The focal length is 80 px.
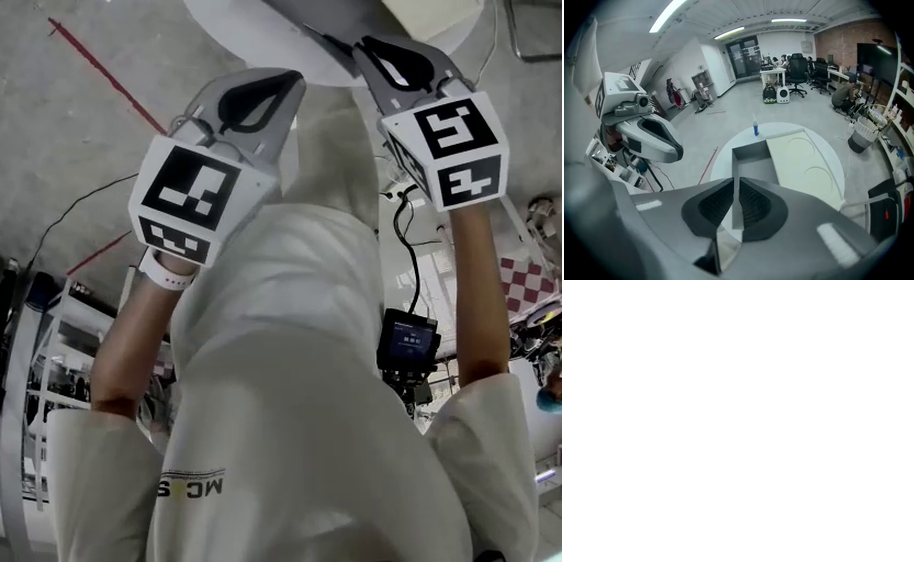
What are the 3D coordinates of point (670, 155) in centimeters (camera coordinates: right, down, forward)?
(-9.1, 2.5, 9.4)

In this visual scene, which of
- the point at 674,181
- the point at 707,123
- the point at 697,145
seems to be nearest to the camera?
the point at 674,181

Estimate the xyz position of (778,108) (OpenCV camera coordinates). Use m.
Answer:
(0.936, -0.674, 1.735)

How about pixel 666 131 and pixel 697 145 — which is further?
pixel 697 145

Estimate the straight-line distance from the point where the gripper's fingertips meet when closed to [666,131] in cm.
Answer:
13.1

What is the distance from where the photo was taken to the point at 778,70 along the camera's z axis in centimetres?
152.6

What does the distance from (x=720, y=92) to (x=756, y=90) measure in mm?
1649

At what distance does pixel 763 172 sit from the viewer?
0.26 metres

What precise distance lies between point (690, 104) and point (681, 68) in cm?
184.1

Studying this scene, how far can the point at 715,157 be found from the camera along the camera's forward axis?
1219mm

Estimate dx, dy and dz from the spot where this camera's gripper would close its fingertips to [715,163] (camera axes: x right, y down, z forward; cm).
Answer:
(-9.0, 6.4, 24.2)

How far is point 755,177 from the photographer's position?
0.26 metres

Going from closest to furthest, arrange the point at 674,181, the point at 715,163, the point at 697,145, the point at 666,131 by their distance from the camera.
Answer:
1. the point at 666,131
2. the point at 715,163
3. the point at 674,181
4. the point at 697,145

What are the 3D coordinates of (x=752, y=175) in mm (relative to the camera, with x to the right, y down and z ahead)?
(50, 132, 266)

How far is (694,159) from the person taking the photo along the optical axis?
130.5 cm

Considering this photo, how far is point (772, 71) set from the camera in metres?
1.56

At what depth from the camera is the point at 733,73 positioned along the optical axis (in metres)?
4.36

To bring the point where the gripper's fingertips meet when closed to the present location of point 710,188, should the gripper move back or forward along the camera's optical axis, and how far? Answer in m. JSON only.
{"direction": "back", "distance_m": 0.033}

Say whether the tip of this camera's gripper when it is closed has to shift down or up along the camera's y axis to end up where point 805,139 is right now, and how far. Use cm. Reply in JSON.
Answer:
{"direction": "up", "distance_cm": 4.7}

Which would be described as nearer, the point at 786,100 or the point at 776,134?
the point at 776,134

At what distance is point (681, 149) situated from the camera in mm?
110

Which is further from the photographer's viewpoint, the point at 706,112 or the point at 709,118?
the point at 706,112

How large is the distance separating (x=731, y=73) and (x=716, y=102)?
102.01 inches

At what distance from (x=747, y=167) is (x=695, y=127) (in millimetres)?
2220

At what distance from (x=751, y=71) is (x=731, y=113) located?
3993 mm

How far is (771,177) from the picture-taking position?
24.0cm

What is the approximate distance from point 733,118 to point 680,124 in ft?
7.05
